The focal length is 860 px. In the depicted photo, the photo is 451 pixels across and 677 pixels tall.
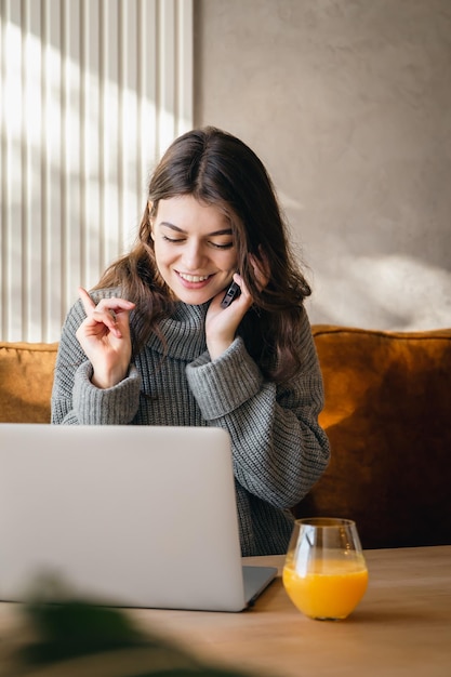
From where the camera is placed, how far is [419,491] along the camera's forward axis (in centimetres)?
205

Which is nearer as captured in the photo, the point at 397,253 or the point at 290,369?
the point at 290,369

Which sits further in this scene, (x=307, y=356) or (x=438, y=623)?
(x=307, y=356)

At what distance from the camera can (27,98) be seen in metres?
2.66

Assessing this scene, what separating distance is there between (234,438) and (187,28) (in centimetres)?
172

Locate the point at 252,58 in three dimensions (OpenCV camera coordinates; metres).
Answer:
(0.09, -0.92, 2.84)

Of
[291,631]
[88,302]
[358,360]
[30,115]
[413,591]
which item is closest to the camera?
[291,631]

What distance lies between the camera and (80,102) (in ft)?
8.87

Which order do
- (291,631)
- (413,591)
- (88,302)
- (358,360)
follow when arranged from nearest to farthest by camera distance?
(291,631)
(413,591)
(88,302)
(358,360)

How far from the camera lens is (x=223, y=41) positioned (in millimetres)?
2822

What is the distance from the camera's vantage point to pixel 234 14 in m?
2.81

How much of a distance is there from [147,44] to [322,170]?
71 centimetres

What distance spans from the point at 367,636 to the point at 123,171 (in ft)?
7.11

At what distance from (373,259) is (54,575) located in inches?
111

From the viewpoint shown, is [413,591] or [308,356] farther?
[308,356]

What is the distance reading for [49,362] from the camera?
1959 mm

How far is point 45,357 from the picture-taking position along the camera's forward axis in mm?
1966

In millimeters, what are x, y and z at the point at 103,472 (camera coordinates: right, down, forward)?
(-123, 135, 868)

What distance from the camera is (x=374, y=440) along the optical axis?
2.03 metres

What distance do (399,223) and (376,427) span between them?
3.80ft

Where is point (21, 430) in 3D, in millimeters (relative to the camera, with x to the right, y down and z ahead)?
(-209, 95, 879)

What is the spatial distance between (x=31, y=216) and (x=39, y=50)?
0.51 metres

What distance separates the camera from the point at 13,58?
2645 mm
